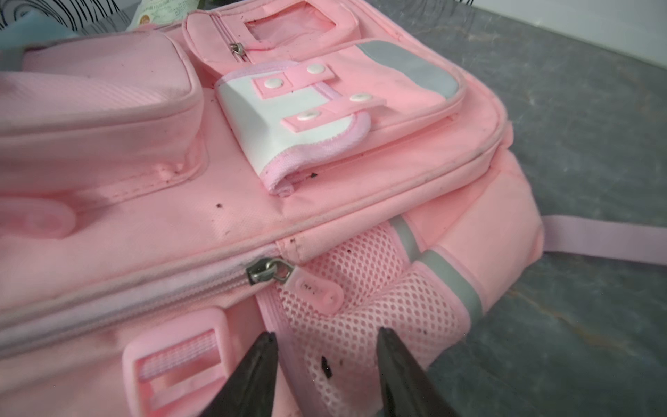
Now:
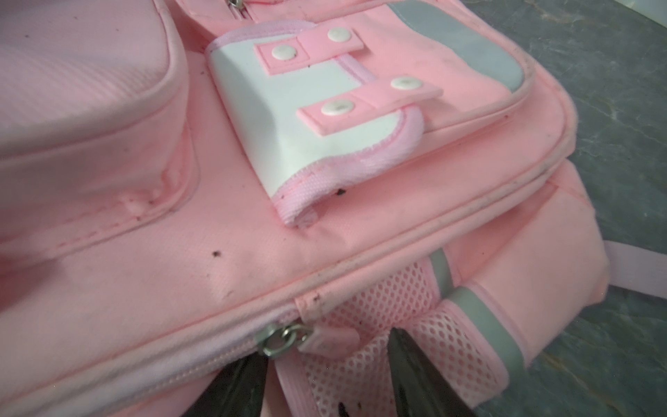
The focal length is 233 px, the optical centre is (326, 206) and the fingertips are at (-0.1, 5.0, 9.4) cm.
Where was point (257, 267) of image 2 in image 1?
[248, 216]
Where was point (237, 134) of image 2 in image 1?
[236, 138]
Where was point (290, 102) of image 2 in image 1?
[276, 115]
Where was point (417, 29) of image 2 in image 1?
[378, 61]
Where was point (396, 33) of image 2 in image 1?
[361, 65]
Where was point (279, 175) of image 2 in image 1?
[265, 159]
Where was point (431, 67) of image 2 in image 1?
[386, 86]
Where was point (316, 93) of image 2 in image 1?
[296, 108]
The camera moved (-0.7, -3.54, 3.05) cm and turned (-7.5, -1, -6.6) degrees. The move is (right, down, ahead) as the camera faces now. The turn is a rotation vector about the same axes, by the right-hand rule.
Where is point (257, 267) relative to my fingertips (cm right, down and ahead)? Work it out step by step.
In image 1: (248, 216)
Lens distortion: small
With the camera's turn undone = (248, 216) rotated by (7.5, 1, 6.6) degrees = (253, 177)
Parallax in y = 177 - 267 = -90 px
Pixels from centre = 177 - 206 = -29 px
Depth = (focal length * move down - pixels from centre * move ahead) / parallax = (233 * (-3.54) - (-29) * 3.05) / (-90) = (-824.82 - (-88.45)) / (-90) = -736.37 / (-90) = 8.2 cm
Right of the camera = (x - centre x) * depth / focal length = (257 - 326) * 8.2 / 233 = -2.4 cm
Down from the camera = (y - centre y) * depth / focal length = (267 - 206) * 8.2 / 233 = 2.1 cm
From the fingertips = (right, down, depth) - fingertips = (-2.4, 2.1, 8.2) - (-0.1, 5.0, 9.4) = (-2.3, -2.9, -1.2) cm
Between the fingers? no
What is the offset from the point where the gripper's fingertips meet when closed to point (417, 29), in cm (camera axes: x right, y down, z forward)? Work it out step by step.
In image 1: (378, 61)
Lens distortion: small, but non-square pixels can throw off triangulation
Estimated depth ≈ 15.1 cm
Right of the camera ≈ 5.9 cm
Down from the camera ≈ -10.8 cm
From the fingertips = (right, down, depth) - fingertips = (5.9, -10.8, 15.1) - (-0.1, 5.0, 9.4) = (6.0, -15.8, 5.7) cm
Between the fingers? no
